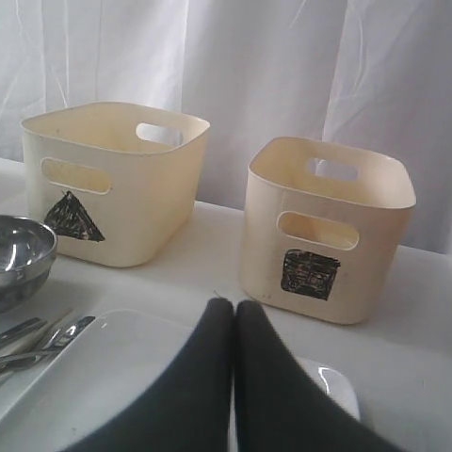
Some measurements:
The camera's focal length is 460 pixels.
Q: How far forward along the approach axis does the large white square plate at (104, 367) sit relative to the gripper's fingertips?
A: 218 mm forward.
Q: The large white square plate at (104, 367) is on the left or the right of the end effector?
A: Confirmed: left.
